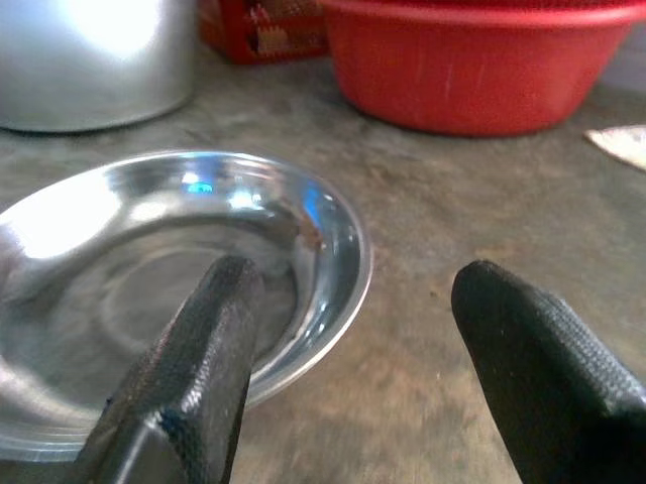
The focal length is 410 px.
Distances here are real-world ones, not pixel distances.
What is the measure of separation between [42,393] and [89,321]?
0.034 metres

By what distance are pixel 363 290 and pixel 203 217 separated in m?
0.107

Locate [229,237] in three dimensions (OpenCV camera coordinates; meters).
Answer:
(-0.049, 0.000, 0.214)

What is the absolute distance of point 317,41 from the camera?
19.88 inches

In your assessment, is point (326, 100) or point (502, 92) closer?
point (502, 92)

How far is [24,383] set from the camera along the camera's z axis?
149 mm

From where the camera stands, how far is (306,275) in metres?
0.188

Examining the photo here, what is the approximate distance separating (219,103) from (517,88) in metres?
0.252

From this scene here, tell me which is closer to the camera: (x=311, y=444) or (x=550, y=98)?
(x=311, y=444)

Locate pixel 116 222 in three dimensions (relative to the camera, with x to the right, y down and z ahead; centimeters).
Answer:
(-10.7, -0.7, 21.0)

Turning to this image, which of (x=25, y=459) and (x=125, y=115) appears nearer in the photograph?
(x=25, y=459)

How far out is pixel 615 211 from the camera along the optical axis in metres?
0.250

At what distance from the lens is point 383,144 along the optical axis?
317 mm

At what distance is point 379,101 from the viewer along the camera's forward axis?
32.7 cm

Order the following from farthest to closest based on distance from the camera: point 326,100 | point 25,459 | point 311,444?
point 326,100 > point 311,444 > point 25,459

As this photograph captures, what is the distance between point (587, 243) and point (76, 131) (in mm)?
369

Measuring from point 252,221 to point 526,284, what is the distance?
156 millimetres

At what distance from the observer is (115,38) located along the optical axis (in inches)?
11.17

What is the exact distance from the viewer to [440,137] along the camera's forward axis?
1.075 ft

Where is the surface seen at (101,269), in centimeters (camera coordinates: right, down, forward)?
(-10.8, 1.6, 19.8)

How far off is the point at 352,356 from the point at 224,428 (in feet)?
0.335

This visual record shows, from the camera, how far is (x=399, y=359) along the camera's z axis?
163 millimetres

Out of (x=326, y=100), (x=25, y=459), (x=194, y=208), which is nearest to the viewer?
(x=25, y=459)
